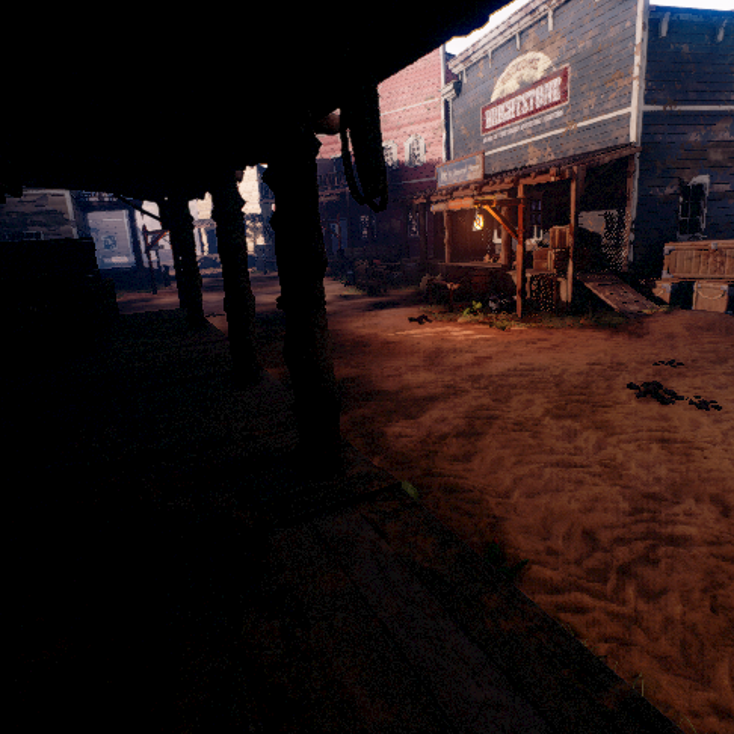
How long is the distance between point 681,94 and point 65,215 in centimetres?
2397

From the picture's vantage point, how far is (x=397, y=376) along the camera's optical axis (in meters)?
8.55

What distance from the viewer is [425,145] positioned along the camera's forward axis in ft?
86.6

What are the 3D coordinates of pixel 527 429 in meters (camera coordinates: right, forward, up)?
(2.04, 6.14, -0.77)

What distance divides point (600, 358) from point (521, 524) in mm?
5676

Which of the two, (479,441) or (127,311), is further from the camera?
(127,311)

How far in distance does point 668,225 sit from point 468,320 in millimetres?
5938

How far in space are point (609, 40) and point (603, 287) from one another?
6.44 m

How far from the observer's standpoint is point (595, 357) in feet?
29.4

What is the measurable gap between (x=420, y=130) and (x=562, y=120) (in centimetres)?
1395

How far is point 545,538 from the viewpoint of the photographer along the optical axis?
13.5 feet

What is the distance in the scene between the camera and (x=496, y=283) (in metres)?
15.4

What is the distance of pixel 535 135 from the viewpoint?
15.3m

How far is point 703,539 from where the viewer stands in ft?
13.0

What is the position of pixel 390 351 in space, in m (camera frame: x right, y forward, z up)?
(0.53, 10.34, 0.36)

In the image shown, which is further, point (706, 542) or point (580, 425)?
point (580, 425)

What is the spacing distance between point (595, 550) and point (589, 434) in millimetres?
2240

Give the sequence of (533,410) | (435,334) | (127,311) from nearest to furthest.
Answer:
(533,410) → (435,334) → (127,311)

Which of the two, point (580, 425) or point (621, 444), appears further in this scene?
point (580, 425)

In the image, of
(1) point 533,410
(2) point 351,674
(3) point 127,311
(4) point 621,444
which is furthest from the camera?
(3) point 127,311

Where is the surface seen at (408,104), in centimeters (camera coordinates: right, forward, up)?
(241, 2649, 1482)

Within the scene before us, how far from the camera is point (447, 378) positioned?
8281mm

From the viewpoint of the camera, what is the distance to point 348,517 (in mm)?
2865
